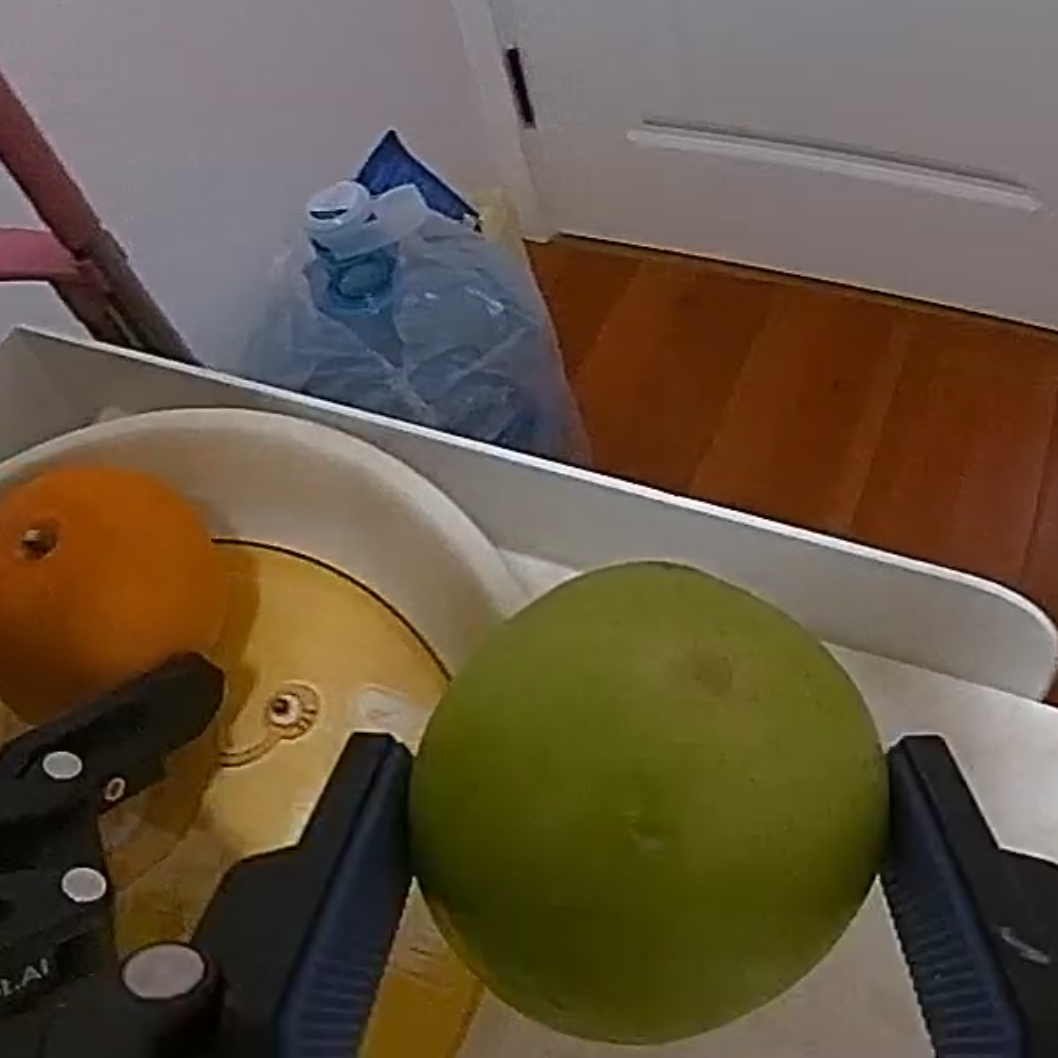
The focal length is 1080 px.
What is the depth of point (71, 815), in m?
0.152
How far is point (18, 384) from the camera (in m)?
0.262
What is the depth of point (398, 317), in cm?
80.0
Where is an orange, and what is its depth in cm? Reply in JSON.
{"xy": [92, 580], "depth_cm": 18.9}
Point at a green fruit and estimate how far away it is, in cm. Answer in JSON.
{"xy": [650, 786], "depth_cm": 9.5}
